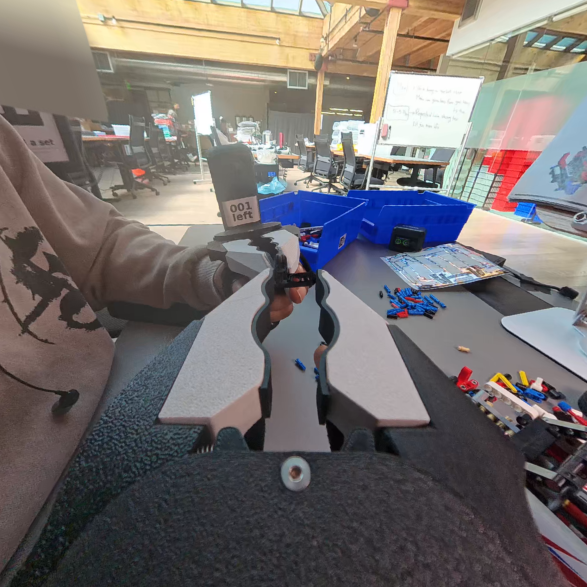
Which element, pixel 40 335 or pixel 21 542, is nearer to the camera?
pixel 21 542

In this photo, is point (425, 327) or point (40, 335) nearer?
point (40, 335)

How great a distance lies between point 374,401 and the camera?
67 millimetres

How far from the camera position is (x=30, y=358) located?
0.208 m

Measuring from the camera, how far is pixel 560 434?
18.4 centimetres

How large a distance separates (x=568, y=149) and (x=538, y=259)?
2.979 meters

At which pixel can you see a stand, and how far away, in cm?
(550, 336), 35.8 cm

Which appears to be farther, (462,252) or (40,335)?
(462,252)

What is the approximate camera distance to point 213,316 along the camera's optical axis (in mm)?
97

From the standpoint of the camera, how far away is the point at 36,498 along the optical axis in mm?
177

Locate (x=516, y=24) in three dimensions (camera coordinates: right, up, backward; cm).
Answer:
(304.7, 365.1, -344.3)

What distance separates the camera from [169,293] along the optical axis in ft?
1.135

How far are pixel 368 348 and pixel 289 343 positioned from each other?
0.260 meters

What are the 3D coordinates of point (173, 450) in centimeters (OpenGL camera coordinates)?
(-2.6, -3.5, -5.7)

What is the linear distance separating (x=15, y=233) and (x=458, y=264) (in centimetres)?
66.2

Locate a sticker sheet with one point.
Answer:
(444, 264)

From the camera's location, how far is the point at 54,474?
19.2 cm

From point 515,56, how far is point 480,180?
1.805 meters

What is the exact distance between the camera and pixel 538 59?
3.877m
